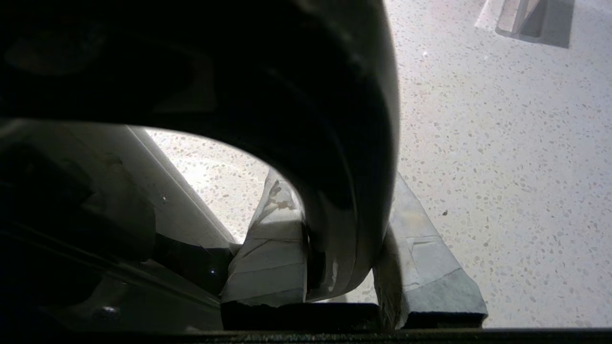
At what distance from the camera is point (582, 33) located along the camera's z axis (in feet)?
1.005

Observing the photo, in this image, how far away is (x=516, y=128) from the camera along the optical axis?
0.827 feet

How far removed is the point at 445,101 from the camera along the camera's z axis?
266 millimetres

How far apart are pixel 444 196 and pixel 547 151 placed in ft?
0.331

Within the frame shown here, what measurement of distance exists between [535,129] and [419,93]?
0.326 feet

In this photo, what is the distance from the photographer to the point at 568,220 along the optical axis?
0.698 ft

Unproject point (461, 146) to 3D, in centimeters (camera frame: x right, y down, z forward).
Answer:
(12.4, -2.0, 24.2)

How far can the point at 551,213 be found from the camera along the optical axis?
21.5cm

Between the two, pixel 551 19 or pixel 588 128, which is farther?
pixel 551 19

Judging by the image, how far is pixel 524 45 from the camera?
29.9 centimetres

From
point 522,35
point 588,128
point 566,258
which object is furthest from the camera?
point 522,35

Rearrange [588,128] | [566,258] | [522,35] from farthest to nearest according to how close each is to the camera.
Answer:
[522,35]
[588,128]
[566,258]

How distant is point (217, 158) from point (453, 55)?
24.3 centimetres

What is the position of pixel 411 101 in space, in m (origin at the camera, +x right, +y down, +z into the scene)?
(0.092, -0.062, 0.267)

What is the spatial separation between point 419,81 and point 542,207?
0.142 meters

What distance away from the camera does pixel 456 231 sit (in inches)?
8.23

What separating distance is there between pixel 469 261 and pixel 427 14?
0.846ft

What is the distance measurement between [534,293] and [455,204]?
7.1 centimetres

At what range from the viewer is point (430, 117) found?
0.258 metres

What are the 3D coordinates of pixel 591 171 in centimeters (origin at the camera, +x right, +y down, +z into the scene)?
(22.0, 0.0, 23.0)

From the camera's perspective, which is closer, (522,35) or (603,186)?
(603,186)

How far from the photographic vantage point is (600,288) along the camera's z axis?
0.624ft
